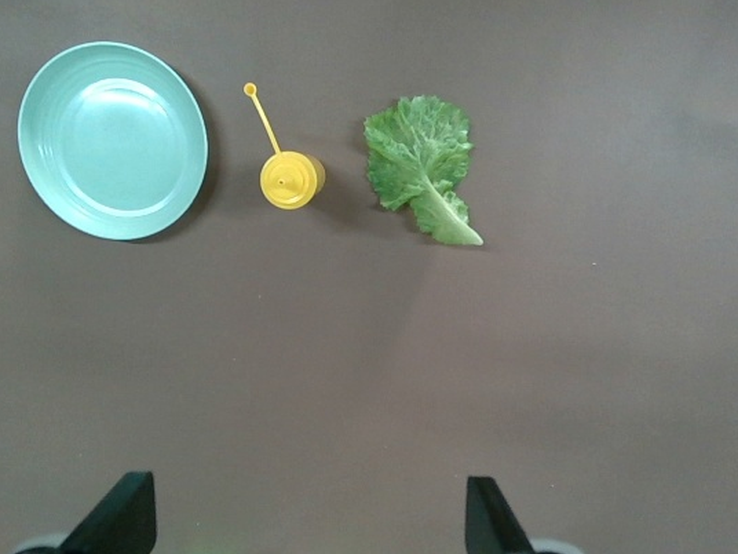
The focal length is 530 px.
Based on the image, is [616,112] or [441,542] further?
[441,542]

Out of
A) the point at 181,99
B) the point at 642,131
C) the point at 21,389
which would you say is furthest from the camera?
the point at 21,389

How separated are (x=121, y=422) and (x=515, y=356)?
0.481 meters

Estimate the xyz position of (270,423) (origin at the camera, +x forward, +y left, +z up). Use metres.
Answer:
(0.637, 0.120, -0.178)

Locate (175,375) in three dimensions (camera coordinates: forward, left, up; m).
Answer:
(0.623, 0.231, -0.118)

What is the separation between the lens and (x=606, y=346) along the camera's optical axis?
2.059 ft

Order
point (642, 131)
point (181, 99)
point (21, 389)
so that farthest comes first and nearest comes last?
point (21, 389) → point (642, 131) → point (181, 99)

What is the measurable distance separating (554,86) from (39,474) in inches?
29.96

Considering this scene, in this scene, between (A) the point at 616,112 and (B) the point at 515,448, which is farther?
(B) the point at 515,448

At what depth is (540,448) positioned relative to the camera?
25.60 inches

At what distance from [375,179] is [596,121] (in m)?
0.244

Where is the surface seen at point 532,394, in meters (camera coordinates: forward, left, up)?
(0.637, -0.194, -0.141)

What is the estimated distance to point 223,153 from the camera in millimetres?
576

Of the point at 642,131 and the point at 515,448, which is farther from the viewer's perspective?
the point at 515,448

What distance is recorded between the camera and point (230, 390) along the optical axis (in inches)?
24.73

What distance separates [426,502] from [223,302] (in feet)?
1.157

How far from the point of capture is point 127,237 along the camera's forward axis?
22.35 inches

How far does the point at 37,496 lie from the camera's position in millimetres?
649

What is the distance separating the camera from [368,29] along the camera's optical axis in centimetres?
55.6

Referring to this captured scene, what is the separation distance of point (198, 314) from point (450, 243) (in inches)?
11.69

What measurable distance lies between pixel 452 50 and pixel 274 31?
0.607 ft

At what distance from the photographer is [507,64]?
566 mm

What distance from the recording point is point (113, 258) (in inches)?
23.43
